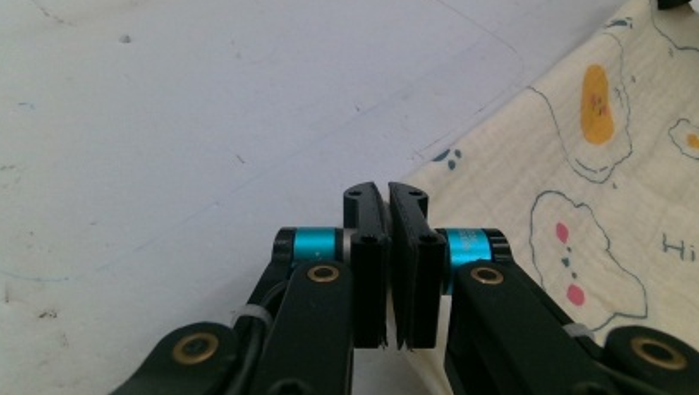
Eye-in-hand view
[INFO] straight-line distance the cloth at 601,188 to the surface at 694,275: 5 centimetres
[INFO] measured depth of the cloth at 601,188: 19 centimetres
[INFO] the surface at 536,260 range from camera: 15 centimetres
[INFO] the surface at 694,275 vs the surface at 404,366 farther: The surface at 694,275
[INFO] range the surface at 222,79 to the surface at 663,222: 23 centimetres
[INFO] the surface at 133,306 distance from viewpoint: 12 centimetres
